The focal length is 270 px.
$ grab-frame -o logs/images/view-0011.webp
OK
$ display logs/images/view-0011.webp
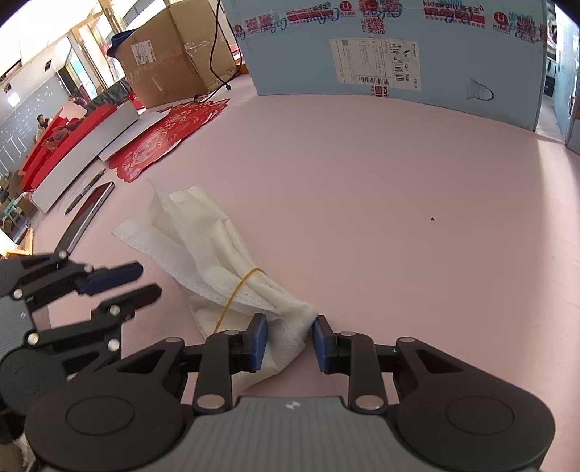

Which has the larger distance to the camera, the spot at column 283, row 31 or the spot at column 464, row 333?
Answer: The spot at column 283, row 31.
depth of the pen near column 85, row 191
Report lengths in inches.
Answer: 18.2 in.
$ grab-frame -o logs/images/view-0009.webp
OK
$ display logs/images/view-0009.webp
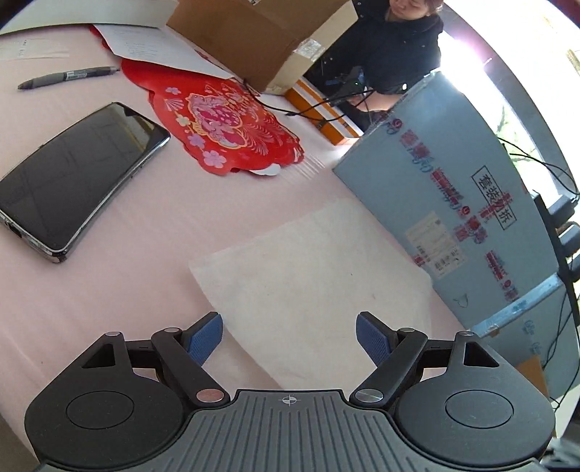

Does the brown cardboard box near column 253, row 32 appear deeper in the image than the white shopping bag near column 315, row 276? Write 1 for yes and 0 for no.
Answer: 1
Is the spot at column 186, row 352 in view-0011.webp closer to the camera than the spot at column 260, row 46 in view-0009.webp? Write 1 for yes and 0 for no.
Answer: 1
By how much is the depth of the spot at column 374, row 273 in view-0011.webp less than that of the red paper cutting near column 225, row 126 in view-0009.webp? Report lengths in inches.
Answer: 5.3 in.
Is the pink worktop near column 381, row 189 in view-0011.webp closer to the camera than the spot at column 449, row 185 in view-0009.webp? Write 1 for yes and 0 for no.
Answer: 1
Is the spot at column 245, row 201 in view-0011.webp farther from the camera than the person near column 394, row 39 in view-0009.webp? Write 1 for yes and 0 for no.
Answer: 0
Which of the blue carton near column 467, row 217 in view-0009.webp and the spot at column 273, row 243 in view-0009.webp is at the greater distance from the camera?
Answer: The blue carton near column 467, row 217 in view-0009.webp.
